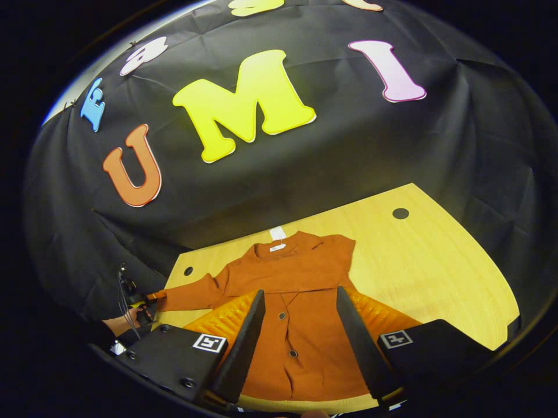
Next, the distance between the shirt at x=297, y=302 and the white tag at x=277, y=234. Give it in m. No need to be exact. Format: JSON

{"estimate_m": 0.32}

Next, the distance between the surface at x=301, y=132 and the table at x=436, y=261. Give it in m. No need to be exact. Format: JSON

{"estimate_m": 0.55}

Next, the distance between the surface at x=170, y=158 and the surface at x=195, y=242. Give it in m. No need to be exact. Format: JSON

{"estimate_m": 0.41}

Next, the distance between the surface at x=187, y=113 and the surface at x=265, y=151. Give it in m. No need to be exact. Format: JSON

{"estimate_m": 0.30}

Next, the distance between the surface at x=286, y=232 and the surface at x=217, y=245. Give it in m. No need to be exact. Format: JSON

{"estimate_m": 0.32}

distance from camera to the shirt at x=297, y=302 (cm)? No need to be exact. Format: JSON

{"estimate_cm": 40}

